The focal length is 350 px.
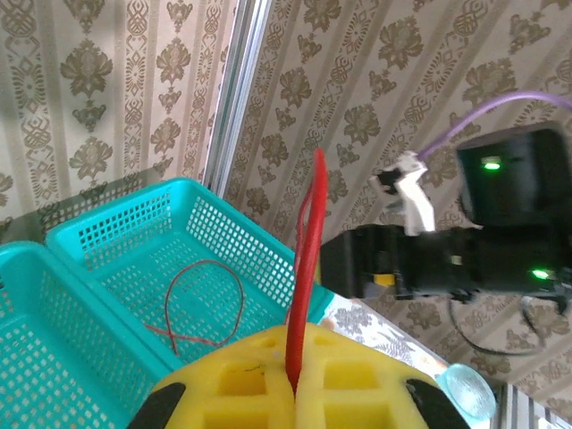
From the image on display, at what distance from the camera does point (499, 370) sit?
64.4 cm

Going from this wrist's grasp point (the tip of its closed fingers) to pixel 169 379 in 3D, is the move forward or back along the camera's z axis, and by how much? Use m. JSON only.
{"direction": "back", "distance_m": 0.028}

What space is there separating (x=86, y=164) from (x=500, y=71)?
60.0cm

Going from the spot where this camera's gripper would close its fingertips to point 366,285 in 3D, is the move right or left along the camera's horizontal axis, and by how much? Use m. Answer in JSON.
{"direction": "right", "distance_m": 0.065}

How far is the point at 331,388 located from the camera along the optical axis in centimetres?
6.9

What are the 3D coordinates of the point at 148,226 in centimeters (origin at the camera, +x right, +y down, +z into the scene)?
(-24.7, 2.0, 61.1)

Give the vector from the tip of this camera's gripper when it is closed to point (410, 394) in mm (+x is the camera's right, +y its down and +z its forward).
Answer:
(19, -4, -35)

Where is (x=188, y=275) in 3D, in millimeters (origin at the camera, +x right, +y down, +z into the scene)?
(-175, 105, 602)

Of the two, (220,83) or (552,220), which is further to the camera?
(220,83)

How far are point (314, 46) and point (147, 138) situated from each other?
0.320m

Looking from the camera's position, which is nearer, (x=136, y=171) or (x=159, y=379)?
(x=159, y=379)

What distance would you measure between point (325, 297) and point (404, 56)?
1.245 feet

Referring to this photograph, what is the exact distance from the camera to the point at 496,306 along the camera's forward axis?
595 mm

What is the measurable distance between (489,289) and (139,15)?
51.0 centimetres

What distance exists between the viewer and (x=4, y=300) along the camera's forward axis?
1.464 ft

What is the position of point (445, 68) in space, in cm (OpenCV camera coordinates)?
(22.4, -21.0, 49.4)

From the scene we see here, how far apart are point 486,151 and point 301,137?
0.454 meters

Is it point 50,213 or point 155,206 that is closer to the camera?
point 50,213

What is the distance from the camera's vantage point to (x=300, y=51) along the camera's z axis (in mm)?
596

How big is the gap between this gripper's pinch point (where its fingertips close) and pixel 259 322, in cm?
50.7

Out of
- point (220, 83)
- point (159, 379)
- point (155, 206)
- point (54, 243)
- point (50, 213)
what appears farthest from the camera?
point (220, 83)

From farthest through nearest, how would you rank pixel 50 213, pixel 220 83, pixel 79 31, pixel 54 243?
pixel 220 83
pixel 50 213
pixel 54 243
pixel 79 31

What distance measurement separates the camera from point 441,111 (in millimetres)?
520

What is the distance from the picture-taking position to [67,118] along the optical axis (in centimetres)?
45.1

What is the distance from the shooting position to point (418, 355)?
631mm

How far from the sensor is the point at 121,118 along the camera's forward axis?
1.709ft

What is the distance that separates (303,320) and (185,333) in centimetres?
49.9
